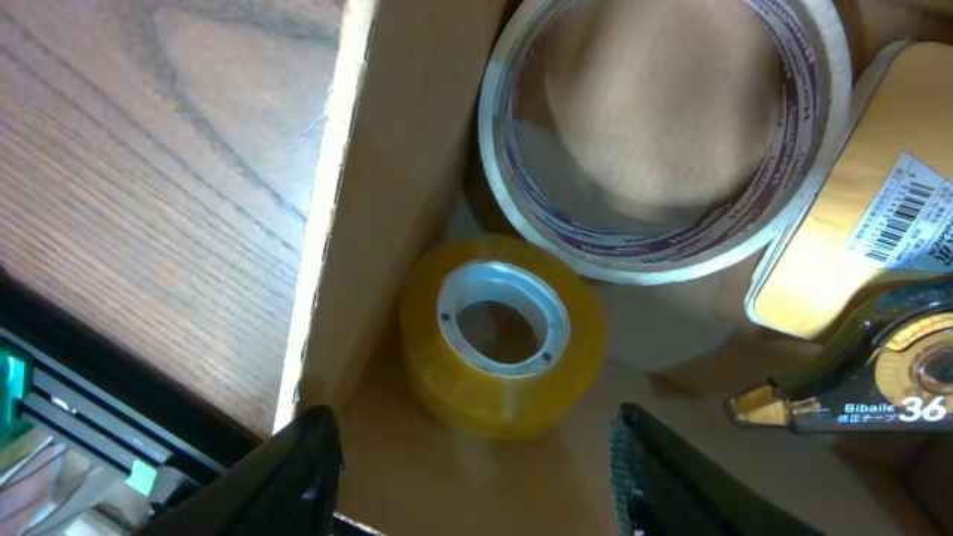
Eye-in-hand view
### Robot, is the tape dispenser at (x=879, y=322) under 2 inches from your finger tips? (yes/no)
No.

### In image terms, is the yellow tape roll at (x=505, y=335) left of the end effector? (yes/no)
No.

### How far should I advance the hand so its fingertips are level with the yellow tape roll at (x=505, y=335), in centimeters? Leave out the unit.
5.7

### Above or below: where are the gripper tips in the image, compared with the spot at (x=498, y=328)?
Below.

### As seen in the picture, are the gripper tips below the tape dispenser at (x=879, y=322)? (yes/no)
Yes.

